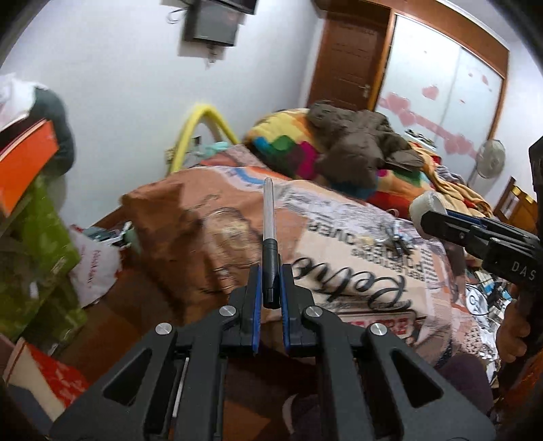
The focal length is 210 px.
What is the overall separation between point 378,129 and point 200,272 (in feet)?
2.569

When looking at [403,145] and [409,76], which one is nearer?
[403,145]

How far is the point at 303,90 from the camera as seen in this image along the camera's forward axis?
257.8 cm

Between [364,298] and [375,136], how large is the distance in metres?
0.561

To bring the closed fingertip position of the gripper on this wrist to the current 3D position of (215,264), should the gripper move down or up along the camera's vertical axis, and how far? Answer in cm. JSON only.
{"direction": "down", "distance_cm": 4.9}

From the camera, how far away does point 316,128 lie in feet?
2.693

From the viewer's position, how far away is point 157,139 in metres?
1.004

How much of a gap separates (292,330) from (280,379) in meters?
0.712

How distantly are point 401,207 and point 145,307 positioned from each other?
103.5cm

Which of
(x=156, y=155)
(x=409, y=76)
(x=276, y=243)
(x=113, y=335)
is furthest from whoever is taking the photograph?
(x=409, y=76)

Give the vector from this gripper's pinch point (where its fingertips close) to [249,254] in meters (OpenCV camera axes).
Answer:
(-0.041, 0.033, 0.261)

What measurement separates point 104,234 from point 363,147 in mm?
1147

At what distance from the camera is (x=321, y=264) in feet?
1.287

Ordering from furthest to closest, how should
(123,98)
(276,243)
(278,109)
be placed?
(278,109), (123,98), (276,243)

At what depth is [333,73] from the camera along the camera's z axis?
2.270 m

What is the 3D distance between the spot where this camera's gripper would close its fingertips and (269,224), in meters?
0.036

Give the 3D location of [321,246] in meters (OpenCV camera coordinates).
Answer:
(0.105, 0.059, 0.430)

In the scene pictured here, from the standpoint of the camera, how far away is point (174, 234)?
40.4 centimetres

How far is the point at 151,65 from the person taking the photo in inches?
27.56

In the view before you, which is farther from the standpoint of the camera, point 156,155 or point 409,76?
point 409,76

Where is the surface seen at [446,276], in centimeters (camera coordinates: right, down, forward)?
(47.5, 15.8, 40.1)

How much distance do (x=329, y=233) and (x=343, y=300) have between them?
0.158 m

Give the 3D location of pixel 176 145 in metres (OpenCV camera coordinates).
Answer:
(-0.602, -0.461, 1.158)

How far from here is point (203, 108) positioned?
1.167 meters

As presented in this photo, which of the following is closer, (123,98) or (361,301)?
(361,301)

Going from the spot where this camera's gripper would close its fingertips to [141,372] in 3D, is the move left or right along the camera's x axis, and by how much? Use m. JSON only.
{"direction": "left", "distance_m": 0.045}

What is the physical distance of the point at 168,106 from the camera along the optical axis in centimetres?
95.1
